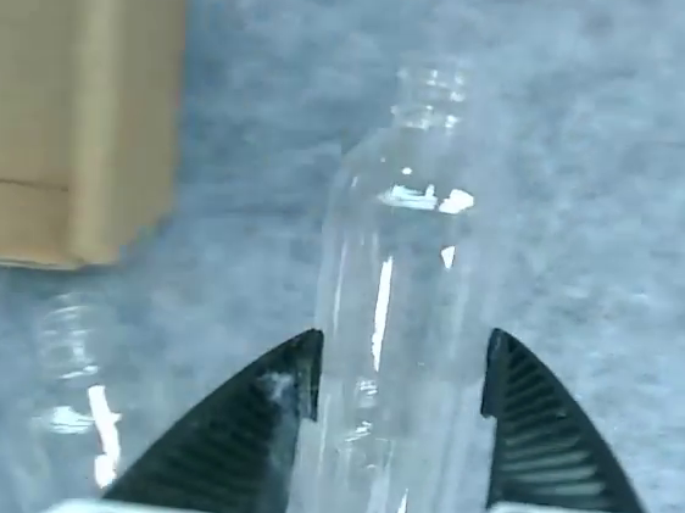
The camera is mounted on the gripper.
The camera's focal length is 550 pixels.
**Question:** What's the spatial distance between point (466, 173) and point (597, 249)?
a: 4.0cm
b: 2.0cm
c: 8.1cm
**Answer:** a

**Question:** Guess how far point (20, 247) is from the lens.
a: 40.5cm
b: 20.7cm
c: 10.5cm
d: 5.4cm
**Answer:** c

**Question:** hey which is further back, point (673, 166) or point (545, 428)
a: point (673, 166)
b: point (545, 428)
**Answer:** a

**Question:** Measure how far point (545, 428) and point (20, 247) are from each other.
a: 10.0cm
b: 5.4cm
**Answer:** a

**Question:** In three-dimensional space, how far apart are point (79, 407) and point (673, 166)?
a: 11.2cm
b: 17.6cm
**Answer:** b

